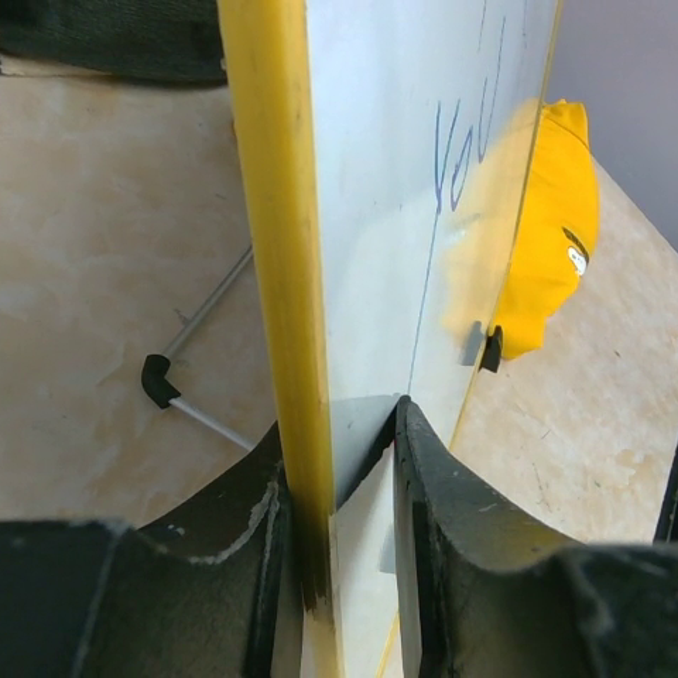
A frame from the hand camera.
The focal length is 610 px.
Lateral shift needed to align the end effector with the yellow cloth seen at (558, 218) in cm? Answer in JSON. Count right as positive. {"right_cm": 16.7}
